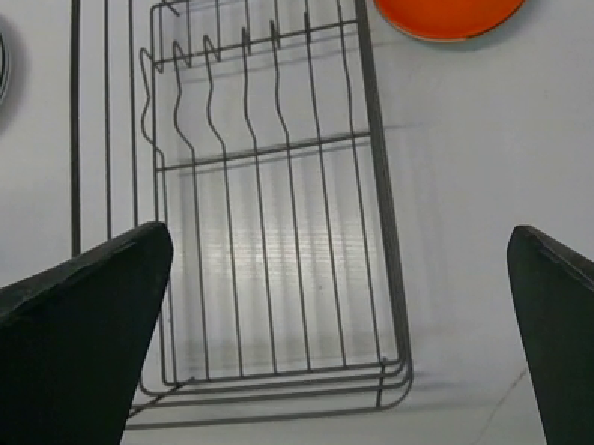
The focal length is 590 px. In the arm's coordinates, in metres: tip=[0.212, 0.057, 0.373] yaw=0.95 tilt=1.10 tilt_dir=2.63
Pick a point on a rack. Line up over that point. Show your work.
Rack: pixel (227, 115)
Spot straight below the gripper: (452, 282)
Offset right in the picture ≈ -0.205 m
Offset up in the picture ≈ 0.157 m
Picture right, in the arm's axes = (cos(yaw), sin(yaw)) = (cos(0.95), sin(0.95)) = (0.582, 0.813)
Picture up, in the arm's axes = (-sin(yaw), cos(yaw)) = (-0.813, 0.582)
Move = offset right × picture right + offset up × picture up = -0.205 × (0.582, 0.813) + 0.157 × (-0.813, 0.582) = (-0.247, -0.075) m
New position = tip + move = (0.212, 0.057) + (-0.247, -0.075) = (-0.035, -0.018) m
Length of the move = √((-0.247)² + (-0.075)²) = 0.258 m
Lined up to begin with (within 0.02 m)? 0.258 ≥ 0.02, so no
